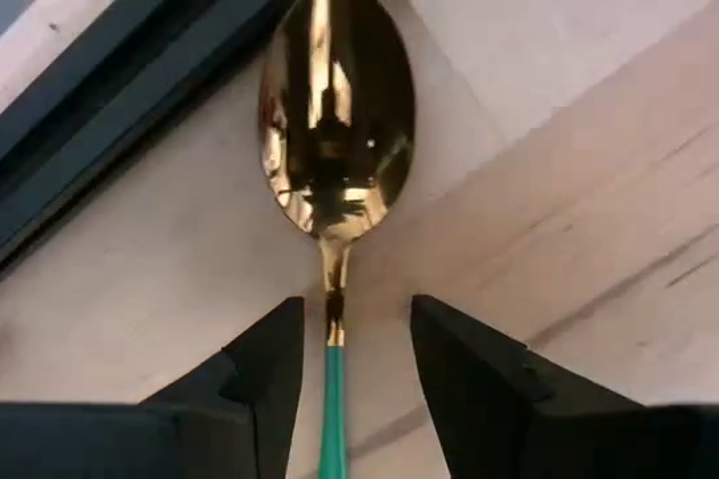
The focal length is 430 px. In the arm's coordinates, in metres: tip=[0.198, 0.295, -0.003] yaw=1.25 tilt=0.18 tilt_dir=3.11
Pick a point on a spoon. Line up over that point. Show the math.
Spoon: pixel (334, 120)
Going straight down, the gripper lands at: (360, 318)
Error right in the picture: about -0.006 m
Error up in the picture: about 0.047 m
Picture right, in the arm's axes = (cos(yaw), sin(yaw)) = (cos(1.25), sin(1.25)) = (0.315, 0.949)
Picture up, in the arm's axes = (-sin(yaw), cos(yaw)) = (-0.949, 0.315)
Move = error right * picture right + error up * picture up = -0.006 * (0.315, 0.949) + 0.047 * (-0.949, 0.315) = (-0.046, 0.009) m
Goal = tip + move = (0.198, 0.295) + (-0.046, 0.009) = (0.152, 0.304) m
Distance to move = sqrt((-0.046)^2 + 0.009^2) = 0.047 m
Lined up before the move (within 0.02 m)? 0.047 >= 0.02, so no
